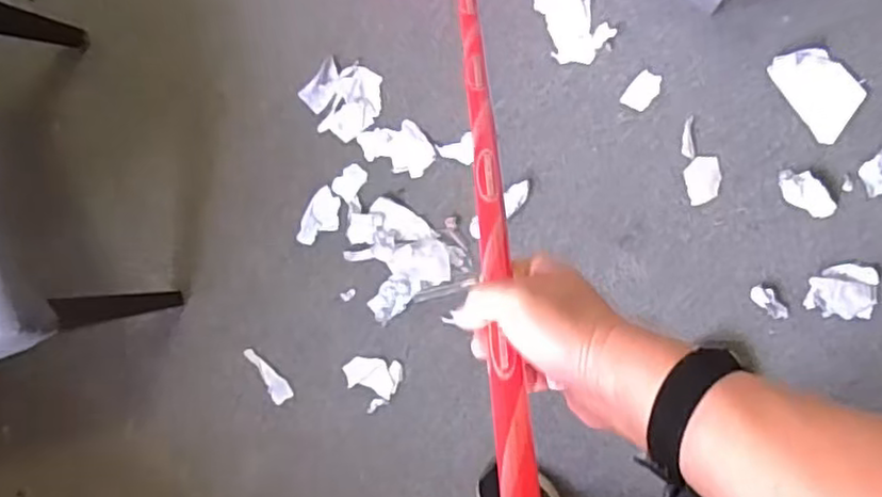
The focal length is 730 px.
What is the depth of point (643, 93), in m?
1.090
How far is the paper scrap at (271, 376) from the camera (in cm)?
118.8
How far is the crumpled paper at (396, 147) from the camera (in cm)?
115.3
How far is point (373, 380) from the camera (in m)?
1.161
